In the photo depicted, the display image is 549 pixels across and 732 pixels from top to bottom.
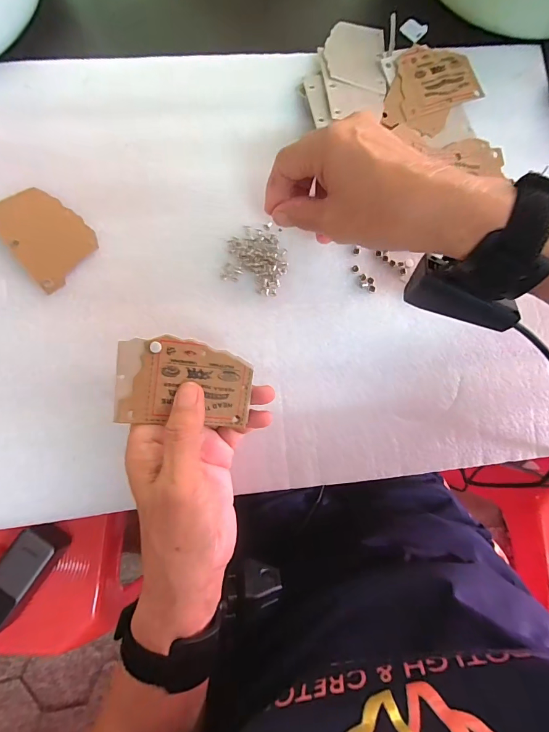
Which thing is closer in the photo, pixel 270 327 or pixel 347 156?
pixel 347 156

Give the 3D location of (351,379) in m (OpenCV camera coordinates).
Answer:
(0.061, 0.011, 0.287)

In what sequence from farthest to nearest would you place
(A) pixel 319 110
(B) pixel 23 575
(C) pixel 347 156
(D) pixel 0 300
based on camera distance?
(B) pixel 23 575, (A) pixel 319 110, (D) pixel 0 300, (C) pixel 347 156

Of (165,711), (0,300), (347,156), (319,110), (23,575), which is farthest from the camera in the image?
(23,575)

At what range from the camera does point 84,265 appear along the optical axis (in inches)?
11.09

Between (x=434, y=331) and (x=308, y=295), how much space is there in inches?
4.24

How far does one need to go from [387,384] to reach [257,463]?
0.120 metres

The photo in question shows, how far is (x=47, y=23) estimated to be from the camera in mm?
332

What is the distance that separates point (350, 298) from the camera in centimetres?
29.6

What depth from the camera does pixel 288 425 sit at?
0.927 feet

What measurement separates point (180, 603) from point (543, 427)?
11.89 inches

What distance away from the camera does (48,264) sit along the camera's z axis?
0.903 ft

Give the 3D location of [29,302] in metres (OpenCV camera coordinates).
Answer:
(-0.185, -0.048, 0.274)

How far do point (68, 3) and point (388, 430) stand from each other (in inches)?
19.28

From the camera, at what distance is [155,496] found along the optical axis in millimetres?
203

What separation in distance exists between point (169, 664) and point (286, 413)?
0.563ft

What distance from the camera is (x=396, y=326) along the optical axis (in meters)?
0.296

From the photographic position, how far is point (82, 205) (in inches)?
11.28

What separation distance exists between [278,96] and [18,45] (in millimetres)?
232

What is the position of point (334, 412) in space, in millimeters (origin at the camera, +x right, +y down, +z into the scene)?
(47, 36, 284)

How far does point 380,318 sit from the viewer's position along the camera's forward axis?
0.296m

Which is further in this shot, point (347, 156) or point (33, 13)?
point (33, 13)

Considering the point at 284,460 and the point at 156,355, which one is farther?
the point at 284,460
